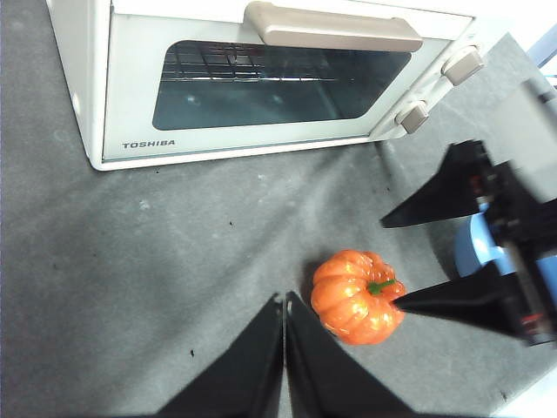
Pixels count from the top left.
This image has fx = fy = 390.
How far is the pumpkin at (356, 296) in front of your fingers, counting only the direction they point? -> About 18.0 cm along the axis.
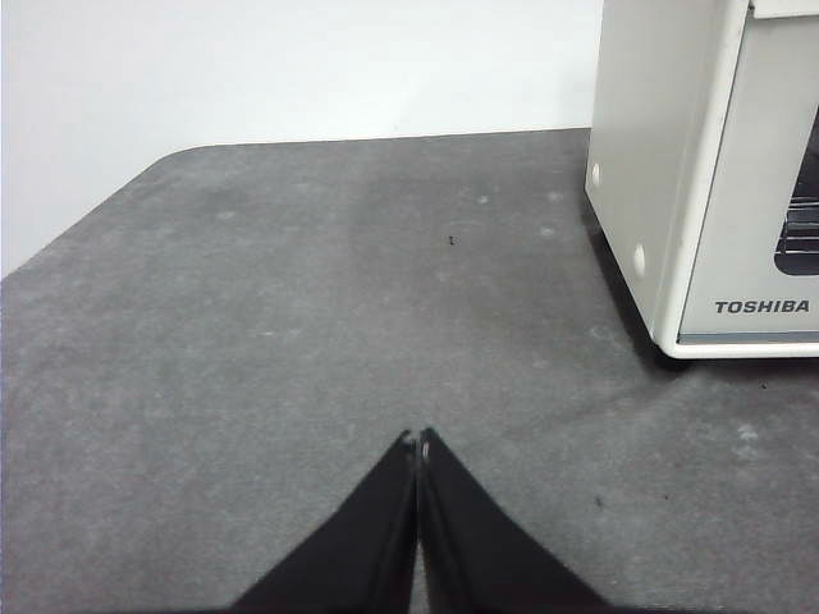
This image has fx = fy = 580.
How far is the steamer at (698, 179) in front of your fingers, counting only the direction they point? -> About 14.3 cm along the axis.
